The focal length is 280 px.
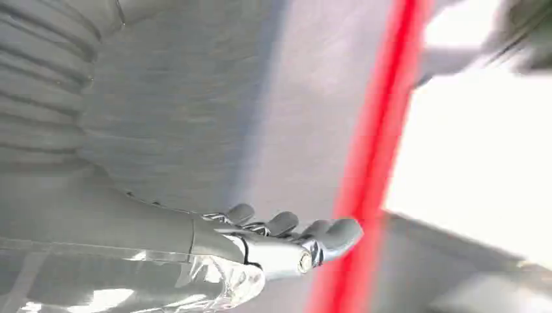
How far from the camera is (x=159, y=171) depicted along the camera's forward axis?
34.44 inches

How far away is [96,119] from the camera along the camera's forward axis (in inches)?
30.12

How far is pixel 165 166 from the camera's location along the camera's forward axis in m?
0.88

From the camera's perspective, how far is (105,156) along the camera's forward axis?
2.585 ft

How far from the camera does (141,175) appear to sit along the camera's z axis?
0.85 metres

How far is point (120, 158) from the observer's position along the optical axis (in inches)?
31.84

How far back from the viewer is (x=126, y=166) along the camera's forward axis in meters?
0.82

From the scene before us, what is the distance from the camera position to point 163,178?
2.903ft

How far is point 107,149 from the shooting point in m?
0.79
